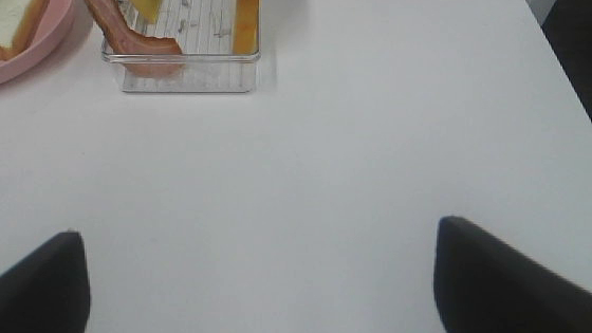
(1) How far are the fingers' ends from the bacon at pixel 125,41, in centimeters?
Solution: ~36.4 cm.
